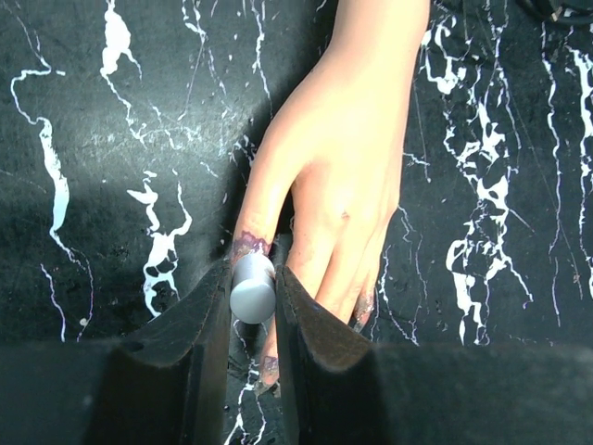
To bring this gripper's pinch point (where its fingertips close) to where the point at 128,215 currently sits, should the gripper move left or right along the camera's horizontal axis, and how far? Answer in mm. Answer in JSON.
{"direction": "left", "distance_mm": 62}

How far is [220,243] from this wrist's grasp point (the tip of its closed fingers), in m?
0.057

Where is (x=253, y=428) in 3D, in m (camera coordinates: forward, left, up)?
(0.217, 0.024, -0.114)

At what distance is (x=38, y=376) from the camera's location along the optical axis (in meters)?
0.029

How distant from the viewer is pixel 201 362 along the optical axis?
0.061 metres

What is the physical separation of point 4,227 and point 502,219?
0.961ft

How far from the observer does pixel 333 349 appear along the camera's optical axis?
0.247 ft

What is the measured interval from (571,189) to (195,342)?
1.074 ft

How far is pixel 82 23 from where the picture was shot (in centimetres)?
16.5

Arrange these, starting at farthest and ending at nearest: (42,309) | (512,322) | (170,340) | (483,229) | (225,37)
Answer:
(512,322)
(483,229)
(225,37)
(42,309)
(170,340)

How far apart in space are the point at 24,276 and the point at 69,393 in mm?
169

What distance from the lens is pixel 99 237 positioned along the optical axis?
0.576 feet

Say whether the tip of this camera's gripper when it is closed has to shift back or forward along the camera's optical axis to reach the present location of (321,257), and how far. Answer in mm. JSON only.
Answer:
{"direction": "forward", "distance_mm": 37}

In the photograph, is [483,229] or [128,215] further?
[483,229]

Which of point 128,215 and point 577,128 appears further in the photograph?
point 577,128

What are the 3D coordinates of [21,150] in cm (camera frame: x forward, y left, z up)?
(15.9, 11.7, 3.1)

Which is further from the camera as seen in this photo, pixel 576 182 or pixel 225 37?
pixel 576 182

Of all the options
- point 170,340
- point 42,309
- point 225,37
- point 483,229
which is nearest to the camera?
point 170,340

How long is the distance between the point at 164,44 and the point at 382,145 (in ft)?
0.365

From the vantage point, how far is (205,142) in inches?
7.61

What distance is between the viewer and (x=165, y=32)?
0.594ft

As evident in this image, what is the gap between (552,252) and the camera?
31.0cm

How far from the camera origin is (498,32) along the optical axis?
0.269m

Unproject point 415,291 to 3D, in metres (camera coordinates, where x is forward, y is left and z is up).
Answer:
(0.258, -0.074, -0.043)

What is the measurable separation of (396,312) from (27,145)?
217mm

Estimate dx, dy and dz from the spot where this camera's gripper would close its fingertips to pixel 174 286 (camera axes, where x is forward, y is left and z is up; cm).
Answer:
(4.4, 4.3, -1.2)

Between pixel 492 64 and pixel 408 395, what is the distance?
288 mm
